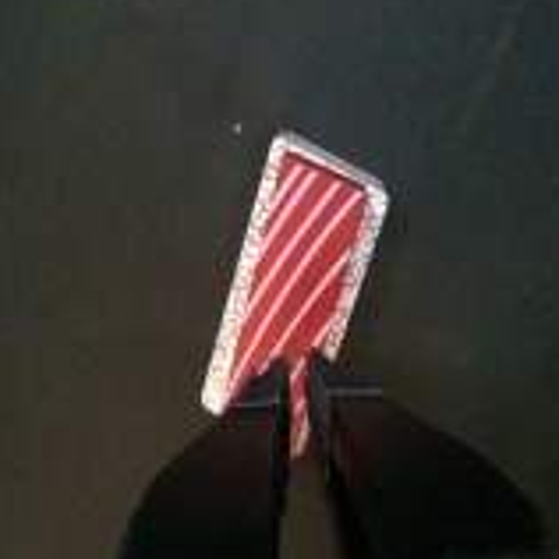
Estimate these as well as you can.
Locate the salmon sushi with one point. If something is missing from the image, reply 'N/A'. <309, 270>
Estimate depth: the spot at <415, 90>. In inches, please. About 7.1 inches from the camera.
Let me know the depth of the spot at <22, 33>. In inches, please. That's 7.8 inches.
